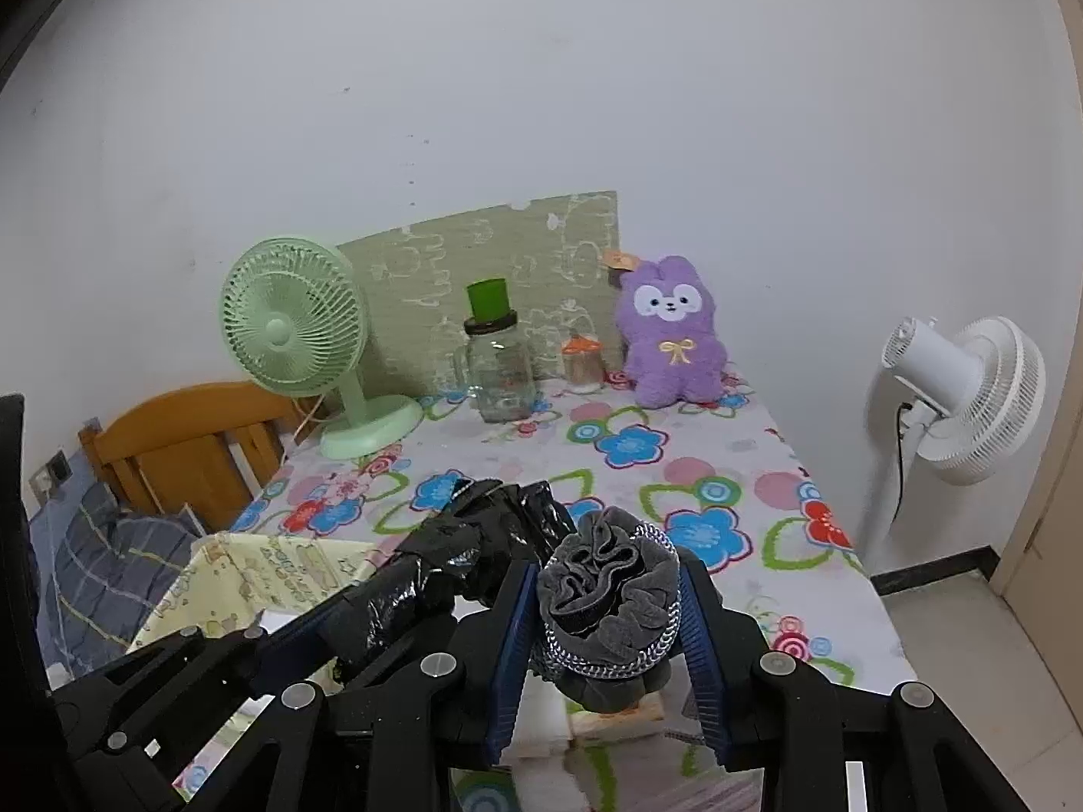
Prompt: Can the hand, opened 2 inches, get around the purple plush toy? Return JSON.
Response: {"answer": false}

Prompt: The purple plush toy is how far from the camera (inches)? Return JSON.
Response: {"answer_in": 23}

